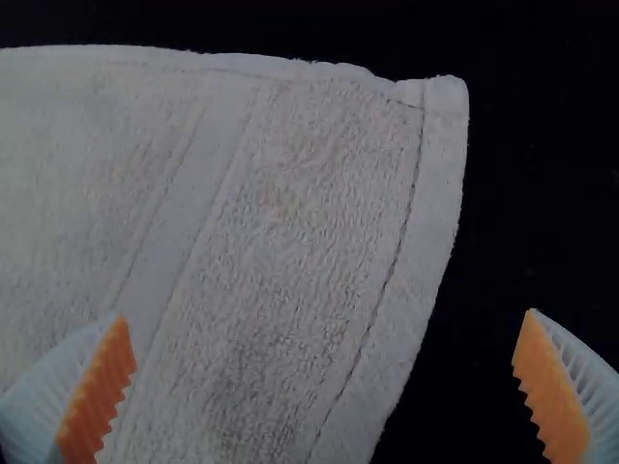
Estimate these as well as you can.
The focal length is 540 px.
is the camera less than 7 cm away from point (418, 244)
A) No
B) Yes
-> A
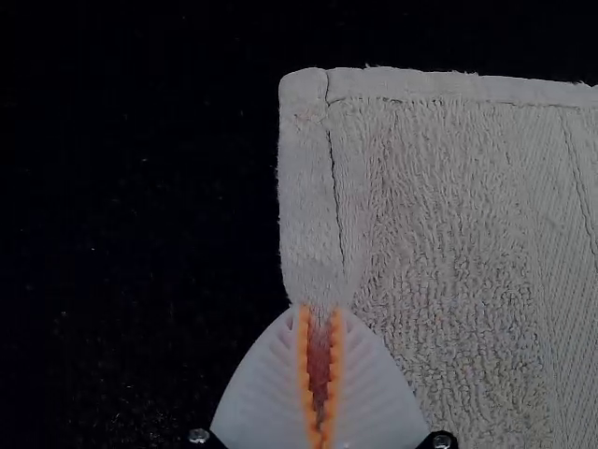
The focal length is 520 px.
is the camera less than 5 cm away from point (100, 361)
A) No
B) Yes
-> A
